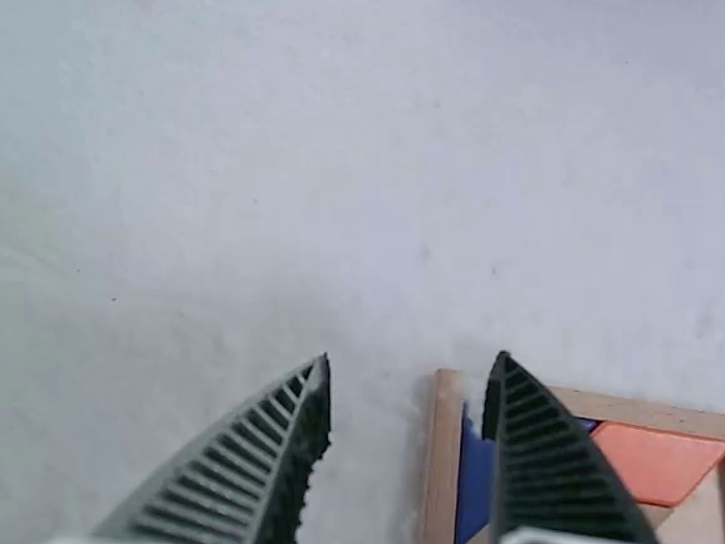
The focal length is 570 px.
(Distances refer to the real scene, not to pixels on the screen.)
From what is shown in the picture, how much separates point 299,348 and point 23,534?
0.307ft

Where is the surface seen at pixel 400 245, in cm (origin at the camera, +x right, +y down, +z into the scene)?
(1.4, -0.9, 20.5)

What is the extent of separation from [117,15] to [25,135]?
0.199ft

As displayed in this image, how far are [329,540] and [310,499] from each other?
0.013 meters

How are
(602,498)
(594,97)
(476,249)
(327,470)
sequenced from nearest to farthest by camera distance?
(602,498) < (327,470) < (476,249) < (594,97)

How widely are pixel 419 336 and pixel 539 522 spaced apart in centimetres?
10.8

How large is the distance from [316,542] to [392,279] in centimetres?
8.6

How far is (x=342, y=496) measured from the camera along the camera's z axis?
0.174 meters

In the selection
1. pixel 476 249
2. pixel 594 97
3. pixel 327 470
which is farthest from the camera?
pixel 594 97

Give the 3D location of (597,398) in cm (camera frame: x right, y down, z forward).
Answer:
(7.7, 4.1, 19.1)

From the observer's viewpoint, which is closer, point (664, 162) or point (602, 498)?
point (602, 498)

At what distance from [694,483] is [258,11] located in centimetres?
23.1

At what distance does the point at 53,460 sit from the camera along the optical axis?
16.7 centimetres

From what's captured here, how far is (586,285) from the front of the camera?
0.210m

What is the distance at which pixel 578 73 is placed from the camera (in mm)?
243

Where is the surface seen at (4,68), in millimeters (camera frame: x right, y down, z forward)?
(-132, -75, 207)

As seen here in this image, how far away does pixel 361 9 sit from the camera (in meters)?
0.238

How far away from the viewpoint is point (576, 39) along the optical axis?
0.249m

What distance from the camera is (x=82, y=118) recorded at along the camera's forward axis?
0.204 m

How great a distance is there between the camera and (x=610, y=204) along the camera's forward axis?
0.733ft

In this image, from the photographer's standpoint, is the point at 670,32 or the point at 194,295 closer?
the point at 194,295

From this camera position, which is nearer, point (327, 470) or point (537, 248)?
point (327, 470)

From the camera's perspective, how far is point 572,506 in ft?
0.298
